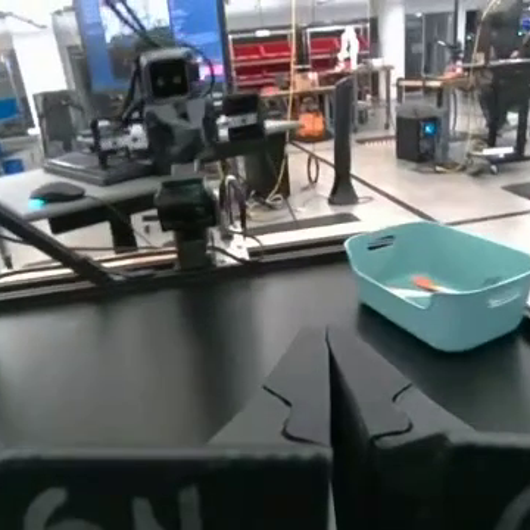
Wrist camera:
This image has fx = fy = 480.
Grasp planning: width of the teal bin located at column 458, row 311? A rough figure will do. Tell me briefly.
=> About 21 cm, judging by the image.
